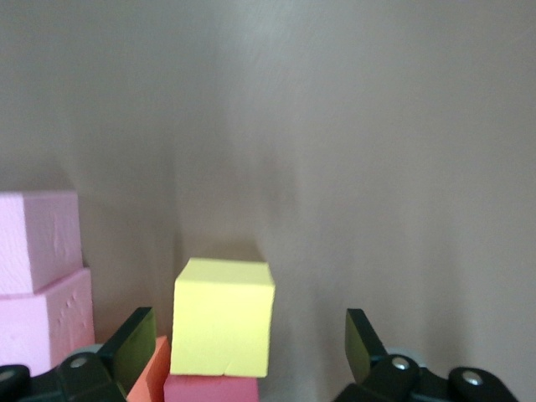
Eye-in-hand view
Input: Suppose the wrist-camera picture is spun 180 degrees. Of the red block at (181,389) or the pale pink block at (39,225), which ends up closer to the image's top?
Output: the red block
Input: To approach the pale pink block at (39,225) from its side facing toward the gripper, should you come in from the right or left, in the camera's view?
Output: right
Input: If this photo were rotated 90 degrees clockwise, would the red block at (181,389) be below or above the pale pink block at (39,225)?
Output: below
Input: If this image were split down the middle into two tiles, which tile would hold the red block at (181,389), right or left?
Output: left
